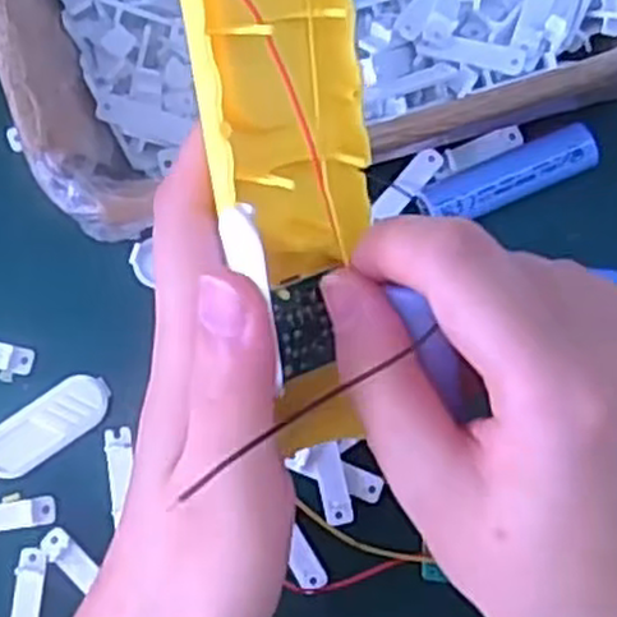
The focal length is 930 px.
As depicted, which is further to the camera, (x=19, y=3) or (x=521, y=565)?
(x=19, y=3)

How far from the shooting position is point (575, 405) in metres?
0.187

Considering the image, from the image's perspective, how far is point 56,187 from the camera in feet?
0.909

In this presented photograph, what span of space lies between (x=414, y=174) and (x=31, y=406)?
0.166 m

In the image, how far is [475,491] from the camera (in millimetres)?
209

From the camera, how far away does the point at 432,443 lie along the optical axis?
0.213 metres

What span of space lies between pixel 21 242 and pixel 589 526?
0.773ft

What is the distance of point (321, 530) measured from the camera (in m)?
0.334

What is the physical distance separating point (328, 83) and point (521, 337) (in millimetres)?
83

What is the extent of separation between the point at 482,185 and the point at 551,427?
16.4 centimetres

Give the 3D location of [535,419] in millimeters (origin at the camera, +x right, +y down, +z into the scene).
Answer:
(46, 22, 192)

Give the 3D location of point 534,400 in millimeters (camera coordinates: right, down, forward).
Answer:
(45, 18, 191)

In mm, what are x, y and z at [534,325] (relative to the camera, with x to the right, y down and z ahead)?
(46, 3, 191)

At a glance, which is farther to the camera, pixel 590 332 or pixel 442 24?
pixel 442 24

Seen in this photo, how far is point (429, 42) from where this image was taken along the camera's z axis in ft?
1.044

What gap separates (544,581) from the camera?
209mm

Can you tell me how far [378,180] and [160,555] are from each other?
7.02 inches

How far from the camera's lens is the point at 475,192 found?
0.338 metres

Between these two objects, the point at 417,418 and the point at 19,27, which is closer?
the point at 417,418

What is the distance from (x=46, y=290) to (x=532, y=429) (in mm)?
212

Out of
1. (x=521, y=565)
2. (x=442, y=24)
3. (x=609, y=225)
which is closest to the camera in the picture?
(x=521, y=565)

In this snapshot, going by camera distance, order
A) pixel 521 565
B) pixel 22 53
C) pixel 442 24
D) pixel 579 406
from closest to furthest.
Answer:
pixel 579 406 < pixel 521 565 < pixel 22 53 < pixel 442 24

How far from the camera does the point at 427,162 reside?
348 mm
